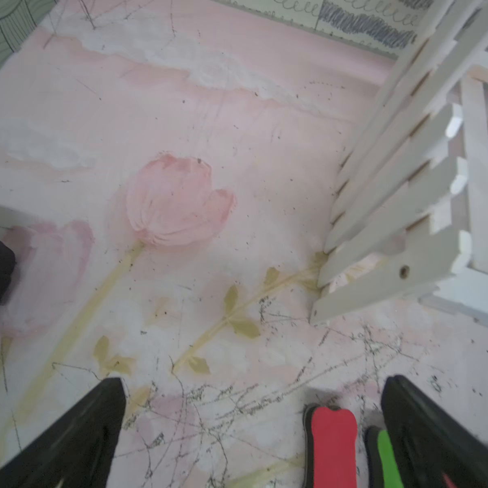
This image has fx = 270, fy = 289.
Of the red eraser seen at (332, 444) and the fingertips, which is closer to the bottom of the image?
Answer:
The red eraser seen at (332, 444) is closer to the bottom edge than the fingertips.
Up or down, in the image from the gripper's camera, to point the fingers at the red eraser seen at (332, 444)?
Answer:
Move down in the image.
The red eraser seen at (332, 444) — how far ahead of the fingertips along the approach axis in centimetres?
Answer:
Roughly 5.7 cm ahead of the tips.
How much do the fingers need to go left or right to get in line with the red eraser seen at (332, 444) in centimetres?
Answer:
Approximately 5.9 cm right.
